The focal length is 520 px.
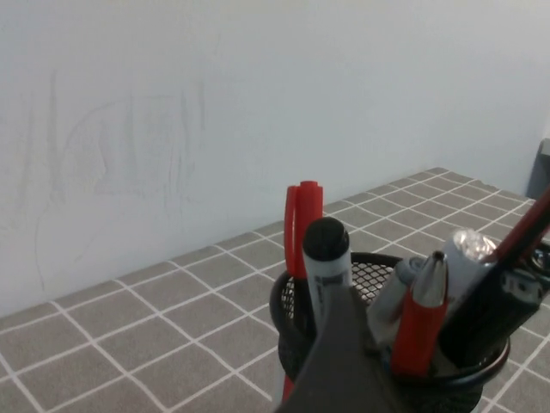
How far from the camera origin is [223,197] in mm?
459

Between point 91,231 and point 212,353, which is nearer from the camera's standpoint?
point 212,353

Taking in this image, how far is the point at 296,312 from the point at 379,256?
6.2 cm

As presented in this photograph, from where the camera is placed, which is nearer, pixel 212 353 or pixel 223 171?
pixel 212 353

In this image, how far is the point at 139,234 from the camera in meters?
0.408

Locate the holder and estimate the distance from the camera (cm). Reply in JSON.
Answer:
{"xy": [481, 366], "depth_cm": 16.8}

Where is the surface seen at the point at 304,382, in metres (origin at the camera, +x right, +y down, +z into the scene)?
(0.005, 0.024, 0.073)

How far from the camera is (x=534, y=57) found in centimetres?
86.2

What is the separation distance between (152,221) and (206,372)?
149 millimetres

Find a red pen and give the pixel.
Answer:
(302, 219)

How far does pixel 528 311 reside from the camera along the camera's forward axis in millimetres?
148

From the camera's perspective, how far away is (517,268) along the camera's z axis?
0.149 metres

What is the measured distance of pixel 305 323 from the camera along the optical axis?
194 mm

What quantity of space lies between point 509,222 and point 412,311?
0.468m

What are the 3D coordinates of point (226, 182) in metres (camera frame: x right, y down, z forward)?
(-0.038, -0.027, 0.457)

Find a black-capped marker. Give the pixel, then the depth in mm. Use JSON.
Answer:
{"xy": [326, 259], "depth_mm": 163}

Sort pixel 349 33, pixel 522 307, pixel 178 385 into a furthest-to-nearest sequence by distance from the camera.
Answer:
pixel 349 33
pixel 178 385
pixel 522 307

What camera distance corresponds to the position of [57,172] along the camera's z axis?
34.5 centimetres

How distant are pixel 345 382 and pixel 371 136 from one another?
54.5 centimetres

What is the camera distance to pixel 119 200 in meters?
0.385
